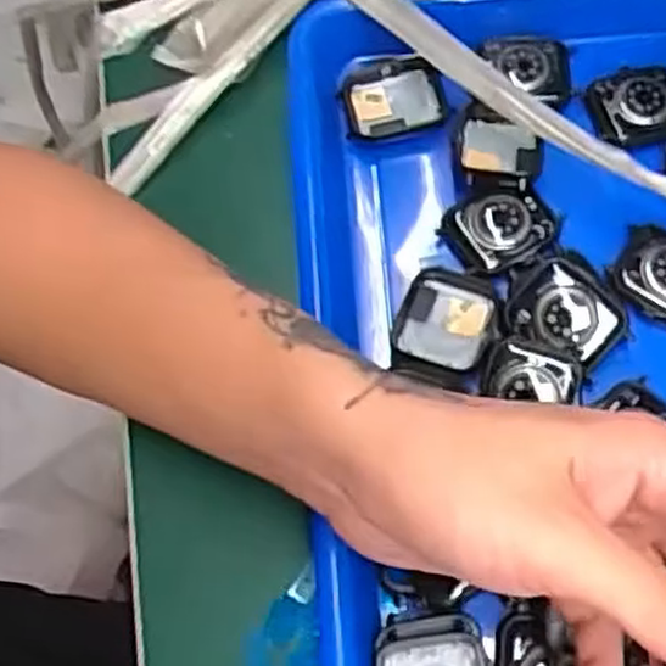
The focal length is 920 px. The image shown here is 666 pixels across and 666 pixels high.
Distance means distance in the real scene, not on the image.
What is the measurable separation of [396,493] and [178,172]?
0.314 metres

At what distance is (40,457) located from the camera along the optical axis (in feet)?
3.059

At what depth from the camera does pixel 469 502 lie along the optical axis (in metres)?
0.239

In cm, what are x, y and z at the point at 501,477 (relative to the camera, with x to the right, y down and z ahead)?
(4.4, 3.8, 24.0)

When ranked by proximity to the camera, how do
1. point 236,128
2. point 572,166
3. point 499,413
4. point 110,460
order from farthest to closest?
1. point 110,460
2. point 236,128
3. point 572,166
4. point 499,413

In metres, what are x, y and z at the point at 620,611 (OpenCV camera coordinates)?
(0.072, 0.070, 0.228)

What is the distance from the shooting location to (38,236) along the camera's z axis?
0.344 meters

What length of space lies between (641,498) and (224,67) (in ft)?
0.871

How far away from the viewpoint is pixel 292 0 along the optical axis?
0.426 m

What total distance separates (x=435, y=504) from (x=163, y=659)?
6.02 inches

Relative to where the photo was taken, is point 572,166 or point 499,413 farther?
point 572,166

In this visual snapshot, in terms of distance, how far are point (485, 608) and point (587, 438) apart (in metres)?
0.107

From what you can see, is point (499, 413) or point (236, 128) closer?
point (499, 413)

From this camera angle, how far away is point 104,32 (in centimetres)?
44.4

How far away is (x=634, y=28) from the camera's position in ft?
1.350

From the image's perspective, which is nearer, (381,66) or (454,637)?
(454,637)

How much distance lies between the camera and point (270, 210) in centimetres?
51.3

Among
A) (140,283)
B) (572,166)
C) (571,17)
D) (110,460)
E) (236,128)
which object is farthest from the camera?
(110,460)

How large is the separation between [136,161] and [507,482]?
24.5 cm

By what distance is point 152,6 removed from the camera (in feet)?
1.445

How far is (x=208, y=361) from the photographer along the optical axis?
29.9 cm

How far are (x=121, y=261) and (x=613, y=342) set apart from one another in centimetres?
18.6

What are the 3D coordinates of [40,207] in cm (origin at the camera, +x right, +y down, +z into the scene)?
(-10.5, -4.6, 34.6)
